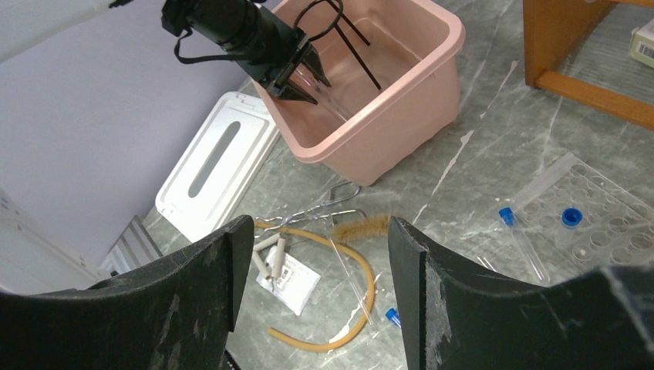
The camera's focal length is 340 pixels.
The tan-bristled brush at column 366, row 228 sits 0.42 m from the camera.
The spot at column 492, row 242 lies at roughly 0.36 m from the camera.
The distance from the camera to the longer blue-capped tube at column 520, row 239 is 0.35 m.
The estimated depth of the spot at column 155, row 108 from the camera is 0.66 m.
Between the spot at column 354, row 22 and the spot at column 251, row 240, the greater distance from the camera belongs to the spot at column 354, row 22.
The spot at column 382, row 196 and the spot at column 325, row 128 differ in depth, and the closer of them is the spot at column 382, row 196.
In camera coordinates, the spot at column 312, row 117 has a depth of 0.53 m.
